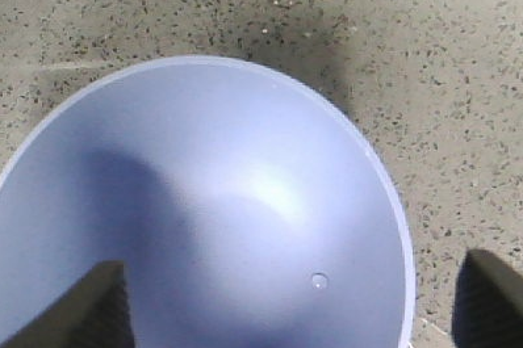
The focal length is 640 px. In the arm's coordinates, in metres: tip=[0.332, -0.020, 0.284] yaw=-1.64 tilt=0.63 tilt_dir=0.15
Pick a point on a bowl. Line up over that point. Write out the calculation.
Bowl: pixel (208, 174)
Where the gripper would land: (352, 297)
Gap right in the picture ≈ -0.061 m
Gap up in the picture ≈ 0.053 m
Picture right, in the arm's axes = (cos(yaw), sin(yaw)) = (cos(-1.64), sin(-1.64)) = (-0.069, -0.998)
Picture up, in the arm's axes = (-sin(yaw), cos(yaw)) = (0.998, -0.069)
Move = gap right × picture right + gap up × picture up = -0.061 × (-0.069, -0.998) + 0.053 × (0.998, -0.069) = (0.057, 0.057) m
Goal = tip + move = (0.332, -0.020) + (0.057, 0.057) = (0.389, 0.037) m
Distance to move = √(0.057² + 0.057²) = 0.081 m
Lined up before moving (within 0.02 m)? 0.081 ≥ 0.02, so no
